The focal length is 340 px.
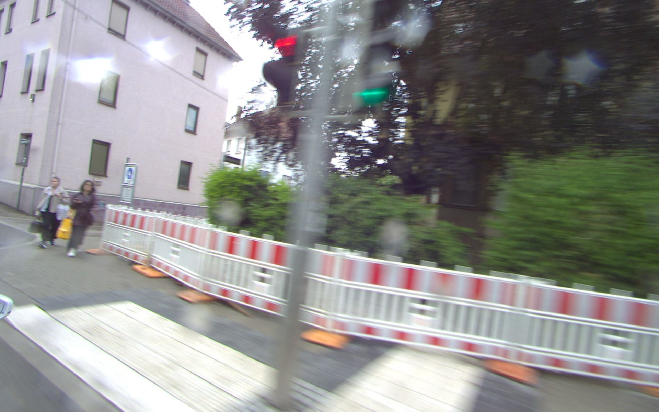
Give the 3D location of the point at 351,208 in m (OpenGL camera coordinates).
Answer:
(0.38, 0.11, -6.06)

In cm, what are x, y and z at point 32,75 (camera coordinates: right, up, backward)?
(-1337, 602, -1518)

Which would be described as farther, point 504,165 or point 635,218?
point 504,165

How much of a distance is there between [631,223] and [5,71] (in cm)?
2544

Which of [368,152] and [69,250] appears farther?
[368,152]

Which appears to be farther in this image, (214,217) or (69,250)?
(214,217)

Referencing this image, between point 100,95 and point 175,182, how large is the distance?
17.5ft

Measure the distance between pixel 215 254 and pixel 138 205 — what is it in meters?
15.0

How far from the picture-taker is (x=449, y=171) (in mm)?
6386

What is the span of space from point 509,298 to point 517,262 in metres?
1.05

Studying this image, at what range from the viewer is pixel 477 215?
34.5ft

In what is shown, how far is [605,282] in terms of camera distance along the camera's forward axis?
4291 mm

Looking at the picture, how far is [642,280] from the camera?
4.25 meters

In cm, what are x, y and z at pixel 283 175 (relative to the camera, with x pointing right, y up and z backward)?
(-502, 403, -3591)

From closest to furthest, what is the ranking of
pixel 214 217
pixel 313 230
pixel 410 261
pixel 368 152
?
pixel 313 230, pixel 410 261, pixel 214 217, pixel 368 152

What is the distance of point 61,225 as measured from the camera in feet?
22.3

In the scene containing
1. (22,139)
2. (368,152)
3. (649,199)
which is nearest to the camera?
(649,199)

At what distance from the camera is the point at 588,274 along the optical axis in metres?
4.54

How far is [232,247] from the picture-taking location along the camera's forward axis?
15.7 feet

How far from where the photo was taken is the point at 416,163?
7.85 meters

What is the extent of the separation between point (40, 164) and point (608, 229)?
18.4 m

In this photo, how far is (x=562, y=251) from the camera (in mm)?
4577

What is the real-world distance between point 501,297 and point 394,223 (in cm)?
217
